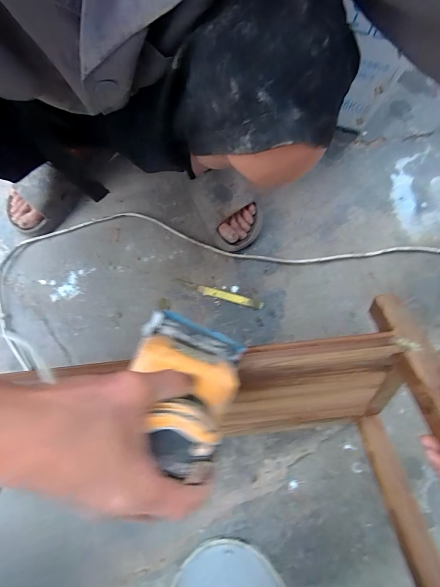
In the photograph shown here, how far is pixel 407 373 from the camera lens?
321mm

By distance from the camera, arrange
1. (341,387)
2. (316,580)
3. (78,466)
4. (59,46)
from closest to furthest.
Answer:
1. (78,466)
2. (59,46)
3. (341,387)
4. (316,580)

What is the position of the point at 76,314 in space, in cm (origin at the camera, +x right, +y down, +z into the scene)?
(-28.6, 4.1, 56.4)

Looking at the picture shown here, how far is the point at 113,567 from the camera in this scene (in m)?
0.493

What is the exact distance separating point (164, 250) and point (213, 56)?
43.5 cm

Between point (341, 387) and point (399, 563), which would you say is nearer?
point (341, 387)

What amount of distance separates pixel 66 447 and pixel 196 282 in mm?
434

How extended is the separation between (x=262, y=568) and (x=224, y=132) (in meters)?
0.589

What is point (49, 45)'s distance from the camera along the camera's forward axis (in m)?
0.187

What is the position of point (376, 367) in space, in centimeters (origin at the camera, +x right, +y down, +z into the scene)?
(19.2, 9.1, 34.7)

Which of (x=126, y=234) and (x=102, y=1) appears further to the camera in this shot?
(x=126, y=234)

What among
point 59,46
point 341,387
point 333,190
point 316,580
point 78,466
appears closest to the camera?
point 78,466

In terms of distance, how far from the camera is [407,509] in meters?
0.361

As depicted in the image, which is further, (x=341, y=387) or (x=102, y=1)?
(x=341, y=387)

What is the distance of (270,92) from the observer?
165 mm

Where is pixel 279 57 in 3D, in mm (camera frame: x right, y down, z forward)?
(33, -133, 159)

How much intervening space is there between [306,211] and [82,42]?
1.620 ft

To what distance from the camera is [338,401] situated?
0.406 metres

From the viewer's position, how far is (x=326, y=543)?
0.484 metres

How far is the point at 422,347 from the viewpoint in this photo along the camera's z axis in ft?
1.060

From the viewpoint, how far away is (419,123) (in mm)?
627

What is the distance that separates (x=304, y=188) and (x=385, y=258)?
219 mm

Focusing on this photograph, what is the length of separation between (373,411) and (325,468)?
164mm
